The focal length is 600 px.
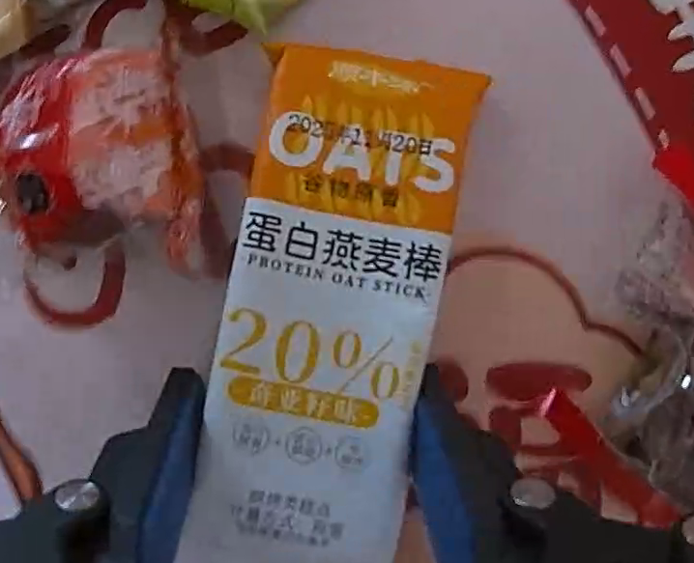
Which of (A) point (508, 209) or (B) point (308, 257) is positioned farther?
(A) point (508, 209)

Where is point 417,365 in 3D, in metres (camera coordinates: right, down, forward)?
(0.014, 0.016, 0.114)

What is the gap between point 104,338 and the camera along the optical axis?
0.14m

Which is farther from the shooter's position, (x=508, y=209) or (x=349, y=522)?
(x=508, y=209)

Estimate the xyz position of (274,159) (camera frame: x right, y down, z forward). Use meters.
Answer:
(-0.014, -0.024, 0.116)

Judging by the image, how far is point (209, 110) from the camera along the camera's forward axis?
0.464ft

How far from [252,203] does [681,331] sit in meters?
0.10

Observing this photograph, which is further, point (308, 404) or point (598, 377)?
point (598, 377)

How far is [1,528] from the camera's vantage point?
0.07 metres

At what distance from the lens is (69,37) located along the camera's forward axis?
14.5 centimetres

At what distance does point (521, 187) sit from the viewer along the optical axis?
0.454 ft

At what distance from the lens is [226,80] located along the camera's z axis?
0.14m

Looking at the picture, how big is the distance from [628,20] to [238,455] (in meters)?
0.15

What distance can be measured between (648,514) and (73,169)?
0.15 meters

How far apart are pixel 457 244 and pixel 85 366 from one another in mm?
94

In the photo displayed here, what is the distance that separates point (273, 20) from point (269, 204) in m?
0.06

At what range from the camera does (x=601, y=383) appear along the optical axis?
0.435 ft

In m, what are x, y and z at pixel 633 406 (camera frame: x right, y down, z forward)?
(0.063, 0.028, 0.118)

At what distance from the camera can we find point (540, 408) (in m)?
0.13

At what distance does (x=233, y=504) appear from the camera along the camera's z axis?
0.11m

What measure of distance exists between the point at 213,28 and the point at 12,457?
4.96 inches
